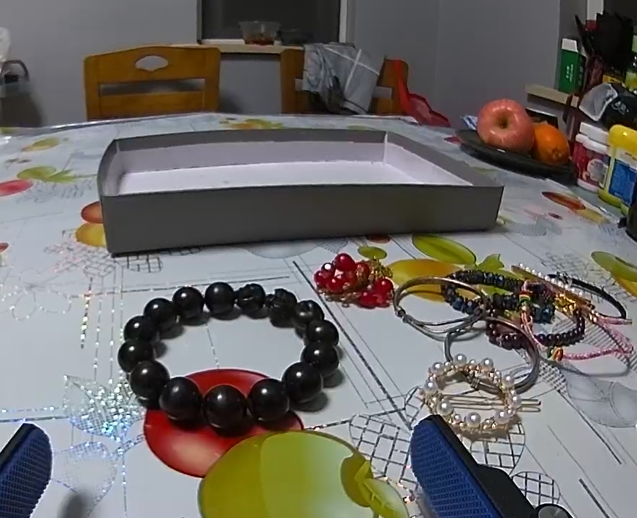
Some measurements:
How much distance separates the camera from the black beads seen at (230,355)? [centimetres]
Estimated at 17.5 centimetres.
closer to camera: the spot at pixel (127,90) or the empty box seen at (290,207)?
It looks like the empty box seen at (290,207) is nearer.
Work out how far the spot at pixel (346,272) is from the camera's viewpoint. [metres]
It's about 0.223 metres away.
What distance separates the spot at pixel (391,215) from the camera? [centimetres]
It's about 30.1 centimetres away.
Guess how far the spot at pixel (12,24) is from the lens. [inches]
Close to 40.8 inches.
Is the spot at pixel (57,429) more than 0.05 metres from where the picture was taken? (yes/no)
Yes
